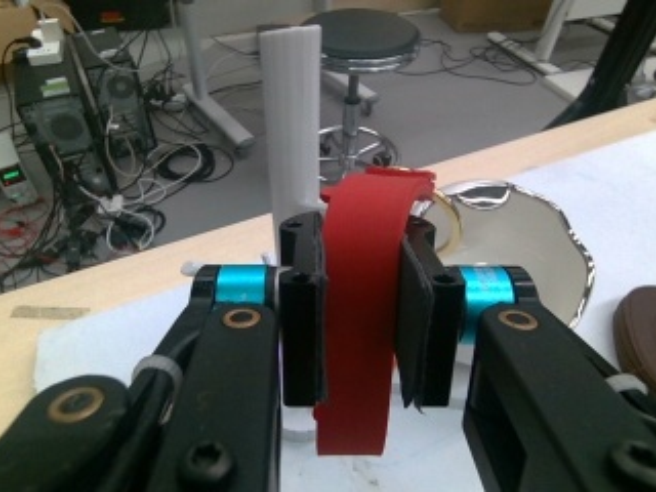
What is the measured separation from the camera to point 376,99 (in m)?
1.821

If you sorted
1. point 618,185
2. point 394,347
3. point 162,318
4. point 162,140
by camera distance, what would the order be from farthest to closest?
point 162,140, point 618,185, point 162,318, point 394,347

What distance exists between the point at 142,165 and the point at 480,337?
1641mm

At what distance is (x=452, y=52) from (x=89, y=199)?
1803 mm

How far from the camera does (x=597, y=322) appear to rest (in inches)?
14.99

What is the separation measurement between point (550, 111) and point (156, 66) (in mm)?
1706

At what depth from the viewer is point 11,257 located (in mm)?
1260

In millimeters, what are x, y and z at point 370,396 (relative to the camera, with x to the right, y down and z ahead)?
(10, 36, 108)

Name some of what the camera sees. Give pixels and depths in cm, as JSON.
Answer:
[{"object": "red watch strap", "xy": [361, 308], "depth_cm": 9.9}]

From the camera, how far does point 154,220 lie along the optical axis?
54.33 inches

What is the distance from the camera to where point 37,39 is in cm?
134.6

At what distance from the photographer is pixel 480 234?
0.353 metres

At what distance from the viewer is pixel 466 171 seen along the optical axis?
1.810 ft

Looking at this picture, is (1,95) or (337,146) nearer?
(337,146)

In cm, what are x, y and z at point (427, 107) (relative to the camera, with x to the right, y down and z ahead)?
(40.8, -57.0, 184.5)

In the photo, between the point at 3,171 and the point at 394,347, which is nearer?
the point at 394,347

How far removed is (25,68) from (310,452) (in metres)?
1.469

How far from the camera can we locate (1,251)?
127.4 cm
